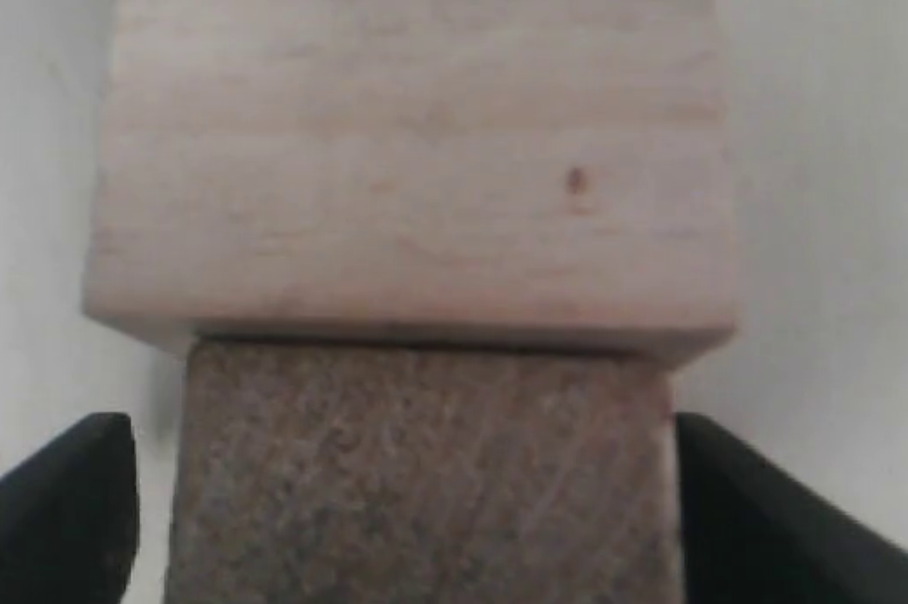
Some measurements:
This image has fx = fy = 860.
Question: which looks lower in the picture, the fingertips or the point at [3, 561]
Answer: the point at [3, 561]

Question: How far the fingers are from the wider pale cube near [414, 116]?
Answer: 6.4 centimetres

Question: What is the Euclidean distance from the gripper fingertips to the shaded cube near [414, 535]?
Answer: 5.0 centimetres

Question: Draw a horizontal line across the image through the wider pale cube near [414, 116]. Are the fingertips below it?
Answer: yes

